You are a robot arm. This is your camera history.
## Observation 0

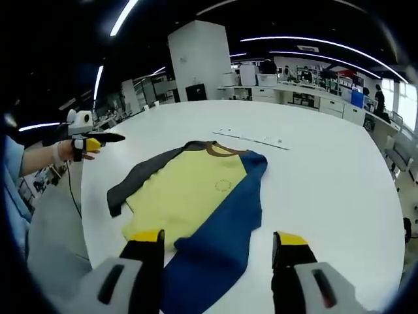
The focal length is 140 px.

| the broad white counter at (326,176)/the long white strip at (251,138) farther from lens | long white strip |
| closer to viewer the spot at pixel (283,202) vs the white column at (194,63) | spot at pixel (283,202) |
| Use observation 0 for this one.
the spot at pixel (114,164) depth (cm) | 46.2 |
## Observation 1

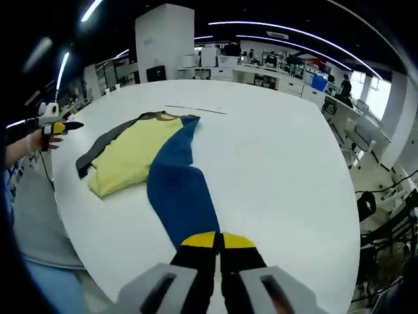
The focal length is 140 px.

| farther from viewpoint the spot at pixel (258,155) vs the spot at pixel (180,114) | spot at pixel (180,114) |
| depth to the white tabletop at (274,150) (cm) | 31.2 |
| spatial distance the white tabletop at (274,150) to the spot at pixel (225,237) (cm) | 27.0 |
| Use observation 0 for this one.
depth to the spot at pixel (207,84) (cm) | 247.3 |
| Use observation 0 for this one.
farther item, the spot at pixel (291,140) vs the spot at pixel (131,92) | spot at pixel (131,92) |
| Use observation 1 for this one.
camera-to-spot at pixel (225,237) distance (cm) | 9.8 |
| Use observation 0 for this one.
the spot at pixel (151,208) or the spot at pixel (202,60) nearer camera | spot at pixel (151,208) |
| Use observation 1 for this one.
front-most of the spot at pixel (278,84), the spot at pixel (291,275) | spot at pixel (291,275) |
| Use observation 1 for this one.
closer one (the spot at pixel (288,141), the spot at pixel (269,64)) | spot at pixel (288,141) |
